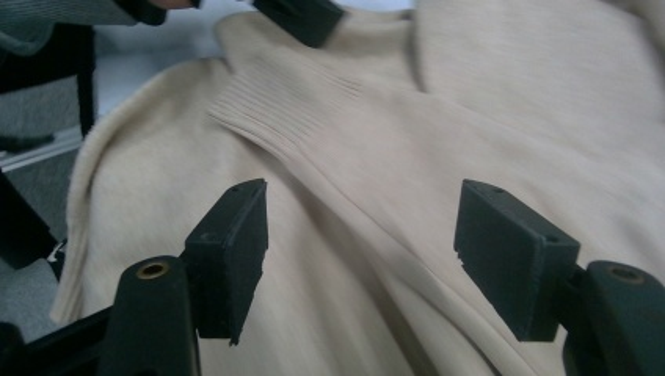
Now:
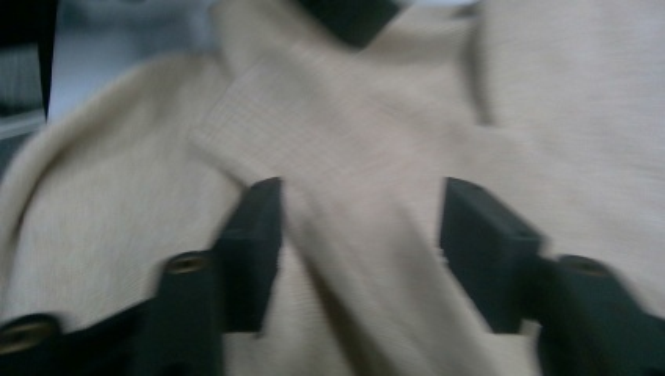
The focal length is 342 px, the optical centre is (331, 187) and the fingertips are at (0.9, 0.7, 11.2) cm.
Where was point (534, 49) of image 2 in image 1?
[455, 37]
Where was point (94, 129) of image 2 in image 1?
[138, 116]
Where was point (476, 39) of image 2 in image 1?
[412, 34]
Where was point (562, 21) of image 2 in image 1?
[475, 16]
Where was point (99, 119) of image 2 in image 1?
[141, 109]
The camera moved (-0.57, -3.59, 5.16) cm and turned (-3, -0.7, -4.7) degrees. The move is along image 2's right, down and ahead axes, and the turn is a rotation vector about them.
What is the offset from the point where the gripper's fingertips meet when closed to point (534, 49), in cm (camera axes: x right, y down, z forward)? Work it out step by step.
In image 1: (455, 37)
Lens distortion: small
Corrected for the turn = (455, 37) rotated by (3, 0.7, 4.7) degrees = (476, 26)
Disparity in x = 476 - 534 = -58 px
Pixels from centre = 476 - 331 = 145 px
Depth = (focal length * move right - pixels from centre * move ahead) / disparity = (342 * (-0.57) - 145 * 5.16) / (-58) = (-194.94 - 748.2) / (-58) = -943.14 / (-58) = 16.3 cm
Right of the camera = (x - centre x) * depth / focal length = (534 - 331) * 16.3 / 342 = 9.7 cm
Down from the camera = (y - centre y) * depth / focal length = (49 - 187) * 16.3 / 342 = -6.6 cm
Offset = (right, down, depth) - fingertips = (9.7, -6.6, 16.3) - (0.9, 0.7, 11.2) = (8.8, -7.3, 5.1) cm
Would the fingertips close on that exact spot? no
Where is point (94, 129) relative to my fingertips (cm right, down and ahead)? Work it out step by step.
In image 1: (138, 116)
Lens distortion: small
Corrected for the turn = (138, 116) rotated by (3, 0.7, 4.7) degrees = (148, 82)
Disparity in x = 148 - 94 = 54 px
Pixels from centre = 148 - 331 = -183 px
Depth = (focal length * move right - pixels from centre * move ahead) / disparity = (342 * (-0.57) - (-183) * 5.16) / 54 = (-194.94 - (-944.28)) / 54 = 749.34 / 54 = 13.9 cm
Right of the camera = (x - centre x) * depth / focal length = (94 - 331) * 13.9 / 342 = -9.6 cm
Down from the camera = (y - centre y) * depth / focal length = (129 - 187) * 13.9 / 342 = -2.4 cm
Offset = (right, down, depth) - fingertips = (-9.6, -2.4, 13.9) - (0.9, 0.7, 11.2) = (-10.5, -3.1, 2.7) cm
Would the fingertips close on that exact spot? no
